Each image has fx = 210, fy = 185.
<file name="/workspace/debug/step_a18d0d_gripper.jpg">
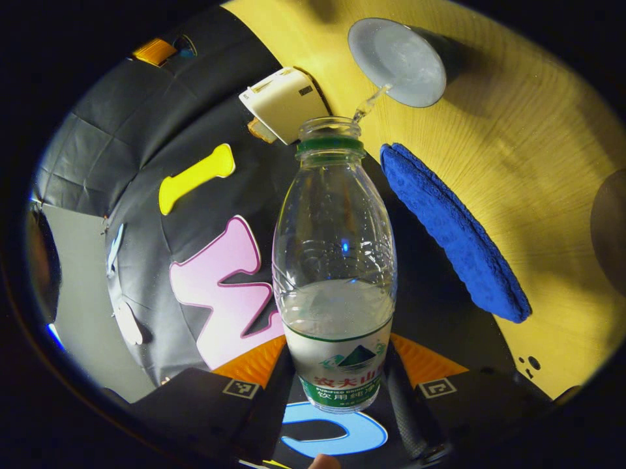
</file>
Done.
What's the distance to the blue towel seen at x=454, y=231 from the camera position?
251 millimeters

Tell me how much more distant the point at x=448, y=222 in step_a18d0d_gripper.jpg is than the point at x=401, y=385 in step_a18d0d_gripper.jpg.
185 millimeters

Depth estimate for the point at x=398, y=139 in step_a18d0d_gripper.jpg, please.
293 millimeters

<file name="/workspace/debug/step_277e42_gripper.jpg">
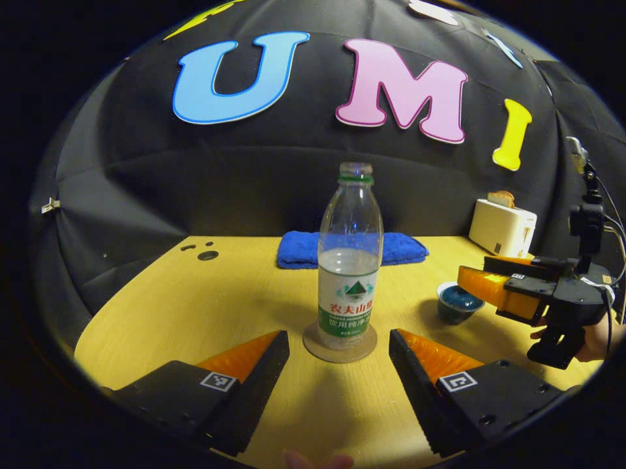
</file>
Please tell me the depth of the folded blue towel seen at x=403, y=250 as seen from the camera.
454 millimeters

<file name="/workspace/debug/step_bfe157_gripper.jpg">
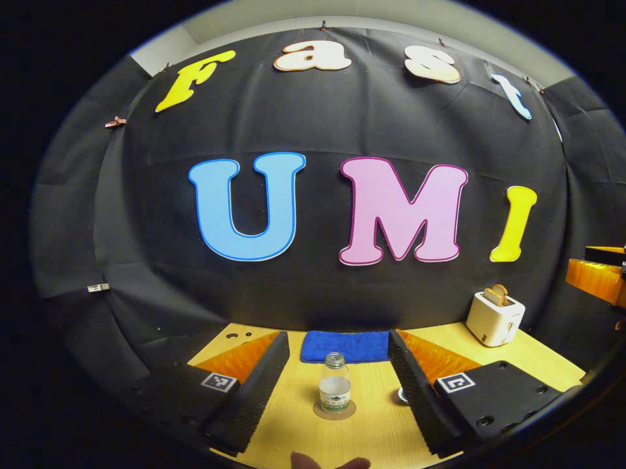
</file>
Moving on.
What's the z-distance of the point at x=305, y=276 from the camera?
575 millimeters

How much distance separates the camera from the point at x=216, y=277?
609 millimeters

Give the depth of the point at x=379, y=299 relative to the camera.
580 millimeters

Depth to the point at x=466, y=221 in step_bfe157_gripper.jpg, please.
489 millimeters

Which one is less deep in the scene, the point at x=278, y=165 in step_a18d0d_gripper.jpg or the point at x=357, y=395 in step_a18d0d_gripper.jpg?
the point at x=357, y=395 in step_a18d0d_gripper.jpg

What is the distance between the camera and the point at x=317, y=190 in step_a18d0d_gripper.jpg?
87 millimeters

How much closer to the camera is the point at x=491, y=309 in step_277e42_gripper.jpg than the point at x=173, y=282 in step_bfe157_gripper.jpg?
396 millimeters

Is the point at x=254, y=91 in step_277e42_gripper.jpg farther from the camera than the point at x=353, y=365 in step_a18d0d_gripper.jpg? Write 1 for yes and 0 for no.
1

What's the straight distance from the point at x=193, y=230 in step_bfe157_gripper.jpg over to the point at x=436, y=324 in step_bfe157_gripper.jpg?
902 millimeters

